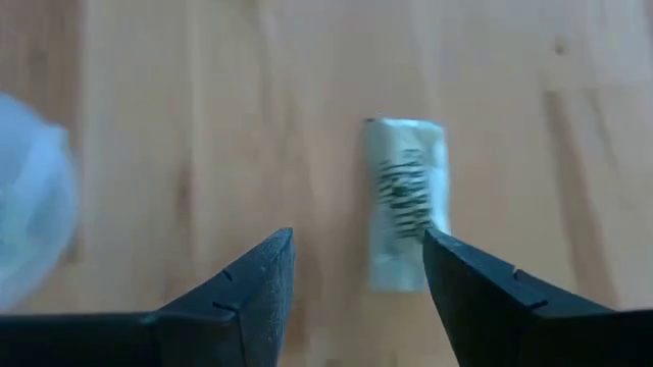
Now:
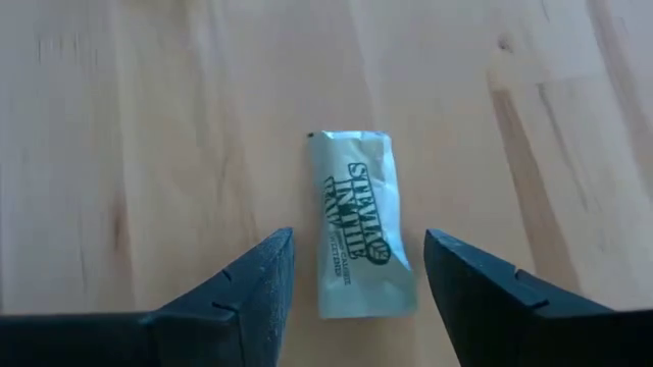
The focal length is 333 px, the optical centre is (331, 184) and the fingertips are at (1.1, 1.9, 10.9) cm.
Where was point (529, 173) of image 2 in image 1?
[572, 172]
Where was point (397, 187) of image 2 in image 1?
[448, 174]
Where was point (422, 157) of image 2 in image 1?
[473, 149]
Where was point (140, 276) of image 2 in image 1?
[202, 238]
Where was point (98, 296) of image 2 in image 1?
[163, 253]
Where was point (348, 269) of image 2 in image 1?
[397, 246]
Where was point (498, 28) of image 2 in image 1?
[554, 31]
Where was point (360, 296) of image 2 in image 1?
[406, 272]
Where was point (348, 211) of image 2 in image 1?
[401, 193]
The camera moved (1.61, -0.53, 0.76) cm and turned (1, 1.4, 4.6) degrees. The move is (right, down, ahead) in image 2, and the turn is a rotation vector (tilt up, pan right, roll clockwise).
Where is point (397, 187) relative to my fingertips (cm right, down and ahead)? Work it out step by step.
Match in image 1: (448, 174)
Lens distortion: small
With the camera's turn undone = (448, 174) rotated by (-1, -1.4, -4.6) degrees = (438, 171)
Shift in x = 438 - 397 = 41 px
Pixels from centre = 438 - 331 = 107 px
Depth = (focal length * move right - pixels from centre * move ahead) / shift = (333 * 1.61 - 107 * 0.76) / 41 = (536.13 - 81.32) / 41 = 454.81 / 41 = 11.1 cm
Right of the camera = (x - centre x) * depth / focal length = (397 - 331) * 11.1 / 333 = 2.2 cm
Down from the camera = (y - centre y) * depth / focal length = (187 - 184) * 11.1 / 333 = 0.1 cm
From the fingertips = (right, down, depth) - fingertips = (2.2, 0.1, 11.1) - (1.1, 1.9, 10.9) = (1.1, -1.8, 0.2) cm
Would the fingertips close on that exact spot? maybe
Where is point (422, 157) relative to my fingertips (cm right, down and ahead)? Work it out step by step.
Match in image 1: (473, 149)
Lens distortion: small
With the camera's turn undone = (473, 149) rotated by (-1, -1.4, -4.6) degrees = (460, 144)
Shift in x = 460 - 422 = 38 px
Pixels from centre = 460 - 331 = 129 px
Depth = (focal length * move right - pixels from centre * move ahead) / shift = (333 * 1.61 - 129 * 0.76) / 38 = (536.13 - 98.04) / 38 = 438.09 / 38 = 11.5 cm
Right of the camera = (x - centre x) * depth / focal length = (422 - 331) * 11.5 / 333 = 3.1 cm
Down from the camera = (y - centre y) * depth / focal length = (157 - 184) * 11.5 / 333 = -0.9 cm
From the fingertips = (right, down, depth) - fingertips = (3.1, -0.9, 11.5) - (1.1, 1.9, 10.9) = (2.0, -2.8, 0.6) cm
Would the fingertips close on that exact spot? no
